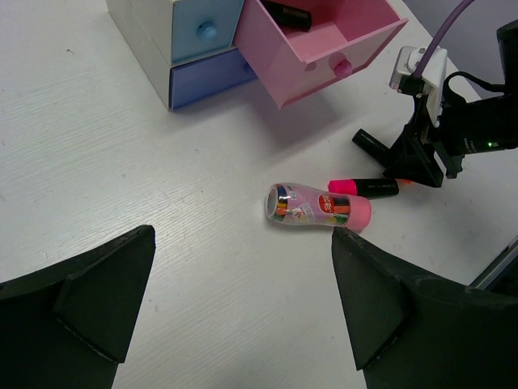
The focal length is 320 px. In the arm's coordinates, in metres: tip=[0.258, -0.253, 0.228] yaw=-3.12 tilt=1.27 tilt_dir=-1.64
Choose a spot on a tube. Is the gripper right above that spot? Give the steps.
Tube: at (318, 206)
Where the gripper would land: (190, 283)
Offset right in the image ≈ 0.134 m
Offset up in the image ≈ 0.086 m
Image right, in the arm's axes = (cos(yaw), sin(yaw)) = (cos(-3.12), sin(-3.12)) = (-1.000, -0.022)
Image up, in the arm's axes = (-sin(yaw), cos(yaw)) = (0.022, -1.000)
Move = offset right × image right + offset up × image up = 0.134 × (-1.000, -0.022) + 0.086 × (0.022, -1.000) = (-0.132, -0.089) m
New position = tip + move = (0.258, -0.253) + (-0.132, -0.089) = (0.126, -0.342) m
Length of the move = √((-0.132)² + (-0.089)²) = 0.159 m
Lined up (within 0.02 m)? 0.159 ≥ 0.02, so no
